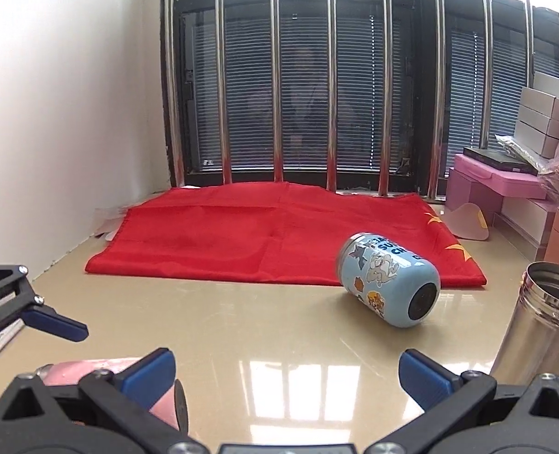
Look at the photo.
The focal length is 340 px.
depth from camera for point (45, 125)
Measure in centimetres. approximately 51.2 cm
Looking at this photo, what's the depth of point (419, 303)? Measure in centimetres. approximately 33.4 cm
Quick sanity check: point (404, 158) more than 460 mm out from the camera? yes
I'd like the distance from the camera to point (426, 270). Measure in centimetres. approximately 33.2 cm
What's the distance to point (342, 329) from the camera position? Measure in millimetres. approximately 364 mm
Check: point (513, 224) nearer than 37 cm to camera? no
